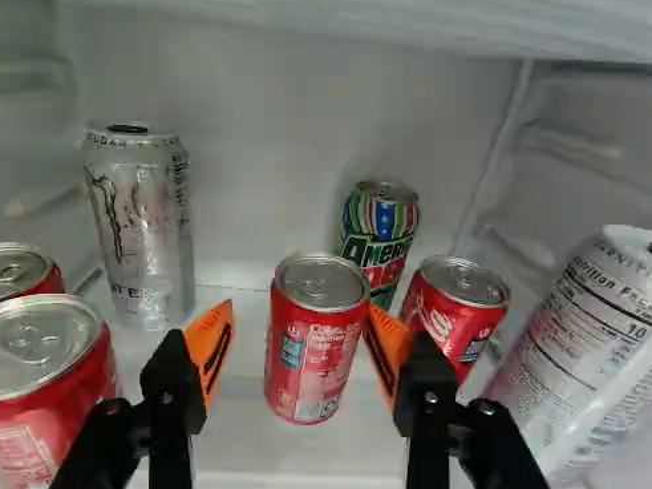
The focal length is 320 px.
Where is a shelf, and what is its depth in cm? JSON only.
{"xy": [234, 437], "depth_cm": 20.8}
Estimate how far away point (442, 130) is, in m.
0.277
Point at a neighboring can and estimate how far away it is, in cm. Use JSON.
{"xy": [461, 303], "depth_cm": 18.1}
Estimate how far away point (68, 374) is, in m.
0.116
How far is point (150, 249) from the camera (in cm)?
22.4
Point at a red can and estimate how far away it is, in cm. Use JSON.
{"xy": [315, 358], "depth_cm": 17.4}
